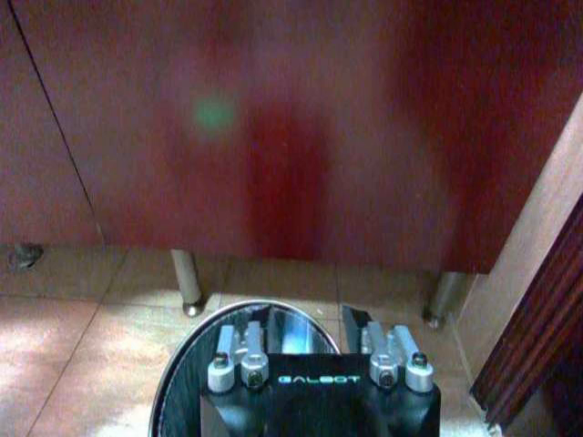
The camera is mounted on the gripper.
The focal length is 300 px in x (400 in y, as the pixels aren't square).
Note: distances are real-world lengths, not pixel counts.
Input: How far would I have to move to get from the point at (390, 68) to the point at (523, 272) in a straight line?
Output: about 13.9 inches
Input: Is the camera closer to the point at (523, 272) than to the point at (97, 57)? (Y/N)
Output: N
Input: Estimate how far from the lens the point at (341, 28) is.
Output: about 15.0 inches
Input: Please determine whether the point at (557, 76) is closer to the camera than the point at (107, 228). (Y/N)
Output: Y
Input: Who's closer to the camera, the point at (54, 197) or the point at (390, 68)?
Output: the point at (390, 68)
Input: What is the distance between the point at (557, 76) and the point at (107, 228), measured point to point?
Output: about 29.3 inches
